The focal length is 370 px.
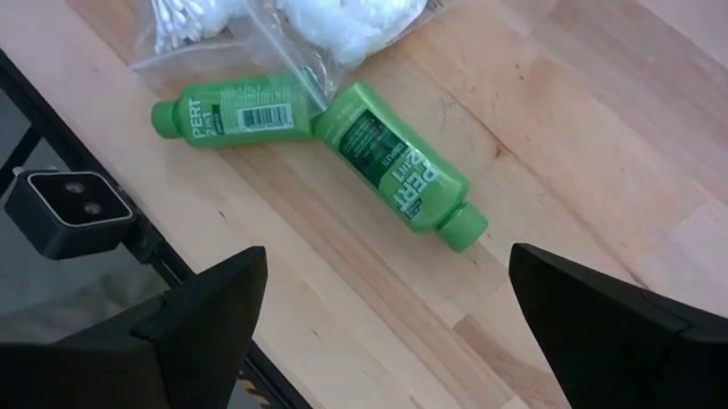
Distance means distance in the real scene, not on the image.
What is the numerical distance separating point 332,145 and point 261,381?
0.504 feet

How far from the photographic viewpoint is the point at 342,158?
190mm

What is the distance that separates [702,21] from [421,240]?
16.5 cm

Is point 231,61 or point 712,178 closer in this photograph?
point 712,178

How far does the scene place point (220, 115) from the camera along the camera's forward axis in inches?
7.91

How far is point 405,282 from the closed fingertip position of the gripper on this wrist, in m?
0.102

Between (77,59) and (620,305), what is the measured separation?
1.092 feet

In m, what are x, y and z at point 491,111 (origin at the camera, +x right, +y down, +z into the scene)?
(0.068, -0.048, 0.192)

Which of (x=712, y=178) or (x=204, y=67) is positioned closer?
(x=712, y=178)

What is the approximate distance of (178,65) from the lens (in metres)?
0.227

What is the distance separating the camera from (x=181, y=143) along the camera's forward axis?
0.239m

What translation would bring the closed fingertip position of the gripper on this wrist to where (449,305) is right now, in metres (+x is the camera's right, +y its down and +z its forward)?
(0.038, 0.037, 0.092)

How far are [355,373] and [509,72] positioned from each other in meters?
0.187

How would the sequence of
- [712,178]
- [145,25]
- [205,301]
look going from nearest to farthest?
[205,301], [712,178], [145,25]

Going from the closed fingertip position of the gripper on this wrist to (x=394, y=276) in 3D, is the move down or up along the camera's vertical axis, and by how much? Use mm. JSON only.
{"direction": "down", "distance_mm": 23}

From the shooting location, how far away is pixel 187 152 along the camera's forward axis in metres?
0.238

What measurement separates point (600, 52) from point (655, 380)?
17.0 cm

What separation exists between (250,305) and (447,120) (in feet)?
0.478

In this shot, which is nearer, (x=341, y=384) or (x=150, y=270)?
(x=341, y=384)

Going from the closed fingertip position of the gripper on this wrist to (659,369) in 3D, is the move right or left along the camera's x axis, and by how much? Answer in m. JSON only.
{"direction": "right", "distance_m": 0.039}

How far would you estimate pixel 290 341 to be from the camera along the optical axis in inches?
8.86

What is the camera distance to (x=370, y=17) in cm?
17.9

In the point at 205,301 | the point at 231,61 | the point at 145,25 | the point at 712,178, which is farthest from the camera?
the point at 145,25

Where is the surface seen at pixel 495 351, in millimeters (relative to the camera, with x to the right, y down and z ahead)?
(71, 79, 196)

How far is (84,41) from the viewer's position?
255 mm

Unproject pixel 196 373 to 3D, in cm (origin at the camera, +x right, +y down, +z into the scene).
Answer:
(-3.1, 3.2, 6.9)

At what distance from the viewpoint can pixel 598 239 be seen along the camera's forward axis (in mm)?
182
